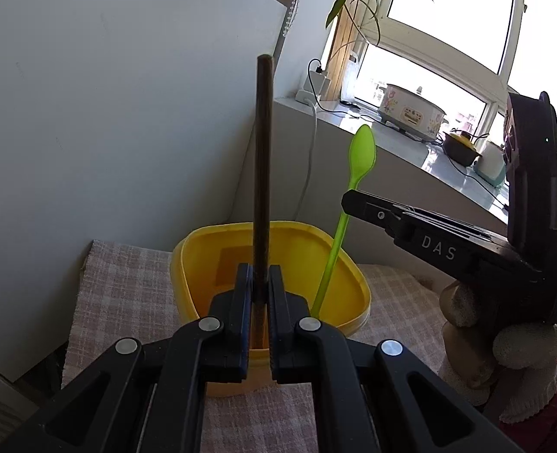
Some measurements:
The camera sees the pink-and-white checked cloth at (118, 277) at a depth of 279 millimeters.
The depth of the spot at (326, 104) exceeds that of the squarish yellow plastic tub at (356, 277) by 502 millimeters.
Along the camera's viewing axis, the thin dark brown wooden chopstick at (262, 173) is 87 millimeters out.
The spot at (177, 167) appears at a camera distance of 378 millimeters.
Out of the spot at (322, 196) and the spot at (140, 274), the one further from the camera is the spot at (322, 196).
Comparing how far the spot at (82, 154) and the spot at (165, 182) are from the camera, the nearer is the spot at (82, 154).
